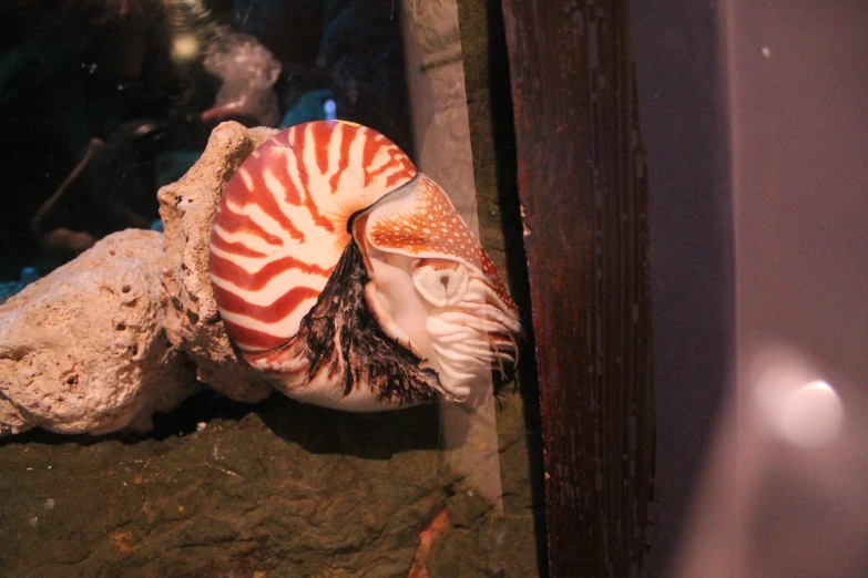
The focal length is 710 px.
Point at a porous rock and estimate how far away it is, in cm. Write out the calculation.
Location: (193, 264)
Opposite edges: (211, 385), (213, 131)
Span in the image = √((213 - 211)² + (385 - 131)²) = 254 px
Physical span ≈ 15.6 cm
Depth = focal length × physical span / span in the image = 710 × 15.6 / 254 = 43.6 cm
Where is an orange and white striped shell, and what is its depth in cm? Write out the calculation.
Location: (354, 274)
Opposite edges: (236, 172), (482, 382)
Span in the image = √((482 - 236)² + (382 - 172)²) = 323 px
Physical span ≈ 18.6 cm
Depth = focal length × physical span / span in the image = 710 × 18.6 / 323 = 40.9 cm
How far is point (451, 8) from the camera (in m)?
0.42
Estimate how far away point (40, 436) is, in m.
0.46
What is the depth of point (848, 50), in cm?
30.2
